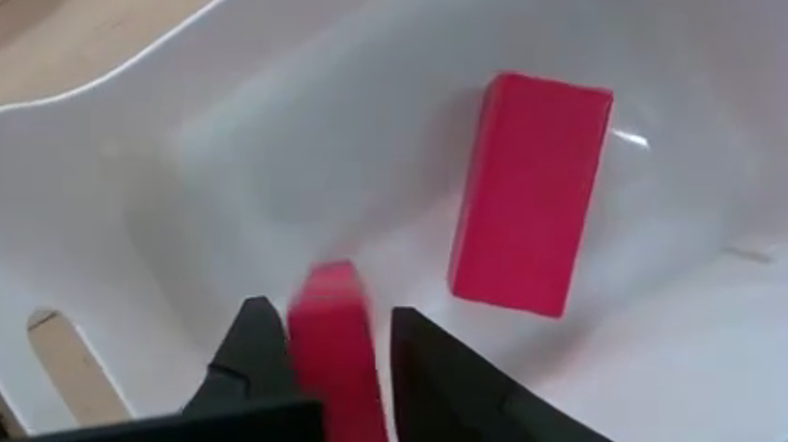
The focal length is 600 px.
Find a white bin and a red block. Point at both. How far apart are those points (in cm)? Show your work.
White bin: pixel (142, 199), depth ~ 19.9 cm
Red block: pixel (543, 119), depth ~ 15.5 cm
Gap in the image plane ~ 11.9 cm
Depth gap = 19.9 - 15.5 = 4.4 cm
Distance = sqrt(gap in the image plane**2 + depth gap**2) = sqrt(11.9**2 + 4.4**2) = 12.7 cm
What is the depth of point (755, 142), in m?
0.177
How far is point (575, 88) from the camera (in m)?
0.153
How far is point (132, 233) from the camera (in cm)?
20.0
